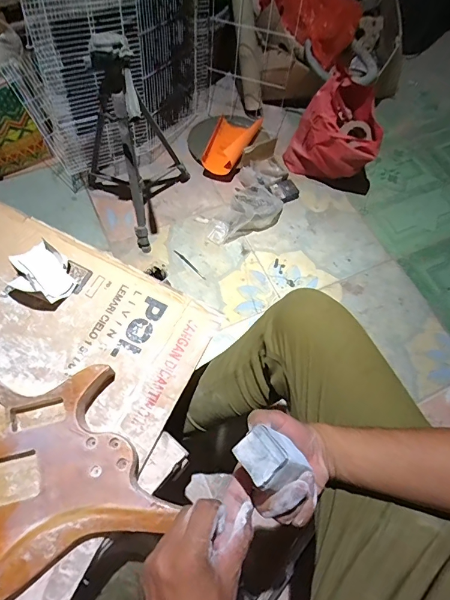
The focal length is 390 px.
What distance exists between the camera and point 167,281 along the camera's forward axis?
116.1 centimetres

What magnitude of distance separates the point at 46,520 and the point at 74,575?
8.5cm

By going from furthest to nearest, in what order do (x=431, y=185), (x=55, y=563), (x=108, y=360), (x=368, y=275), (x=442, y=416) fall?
(x=431, y=185), (x=368, y=275), (x=442, y=416), (x=108, y=360), (x=55, y=563)

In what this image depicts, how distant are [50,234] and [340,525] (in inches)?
24.84

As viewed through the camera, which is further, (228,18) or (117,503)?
(228,18)

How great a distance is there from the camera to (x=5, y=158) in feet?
4.04

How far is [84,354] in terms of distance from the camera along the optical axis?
2.060 feet

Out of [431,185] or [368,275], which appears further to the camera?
[431,185]

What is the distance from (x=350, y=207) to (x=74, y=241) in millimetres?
921

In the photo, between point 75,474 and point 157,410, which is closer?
point 75,474

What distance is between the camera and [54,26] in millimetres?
922

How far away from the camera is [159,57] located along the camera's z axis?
3.732ft

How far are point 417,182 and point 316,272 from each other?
1.716 ft

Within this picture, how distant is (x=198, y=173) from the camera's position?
133.5 cm

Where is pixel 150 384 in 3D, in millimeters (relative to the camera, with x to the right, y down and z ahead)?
(-115, 131, 612)

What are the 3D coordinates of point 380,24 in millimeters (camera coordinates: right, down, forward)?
(574, -1021, 1461)

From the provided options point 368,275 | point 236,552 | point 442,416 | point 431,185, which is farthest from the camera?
point 431,185

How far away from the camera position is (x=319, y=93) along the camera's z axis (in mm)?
1162

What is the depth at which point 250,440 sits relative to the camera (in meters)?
0.35

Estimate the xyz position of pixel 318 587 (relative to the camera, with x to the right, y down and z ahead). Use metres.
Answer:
(0.100, 0.308, 0.422)

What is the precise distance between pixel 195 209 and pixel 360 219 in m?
0.54

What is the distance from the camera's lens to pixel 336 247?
4.089 ft

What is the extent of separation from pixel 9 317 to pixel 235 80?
1172 mm
